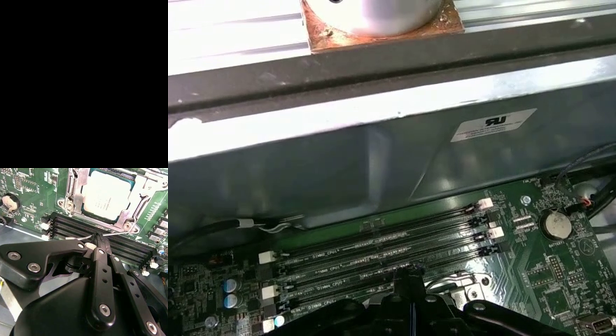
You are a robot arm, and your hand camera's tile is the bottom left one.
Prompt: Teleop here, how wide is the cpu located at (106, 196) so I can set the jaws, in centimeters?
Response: 4.9 cm

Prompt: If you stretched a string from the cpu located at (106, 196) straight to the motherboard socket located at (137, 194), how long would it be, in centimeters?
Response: 3.0 cm

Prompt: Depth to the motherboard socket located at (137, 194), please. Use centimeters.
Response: 13.2 cm

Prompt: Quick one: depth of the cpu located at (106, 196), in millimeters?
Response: 138 mm

